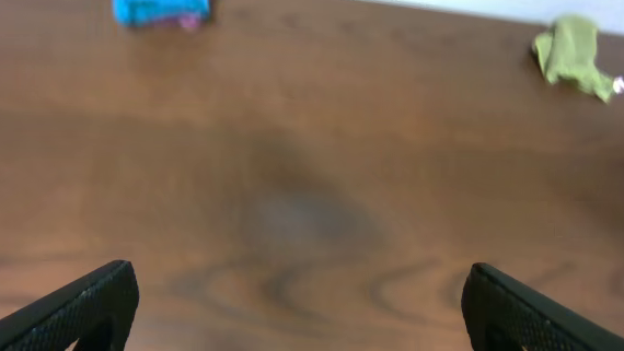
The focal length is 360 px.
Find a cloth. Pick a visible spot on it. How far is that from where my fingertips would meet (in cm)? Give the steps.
Where the fingertips would meet: pixel (294, 280), depth ≈ 9.5 cm
Cloth: pixel (565, 45), depth ≈ 66.6 cm
Ahead = object depth - fingertip depth = 66.6 - 9.5 = 57.1 cm
Right of the fingertips ≈ 50.8 cm
Down from the fingertips ≈ -24.1 cm
Straight-line distance = √(ahead² + right² + down²) = √(57.1² + 50.8² + (-24.1)²) = 80.1 cm
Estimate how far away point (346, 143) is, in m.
0.514
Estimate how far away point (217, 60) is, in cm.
56.3
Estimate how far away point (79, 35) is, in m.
0.545
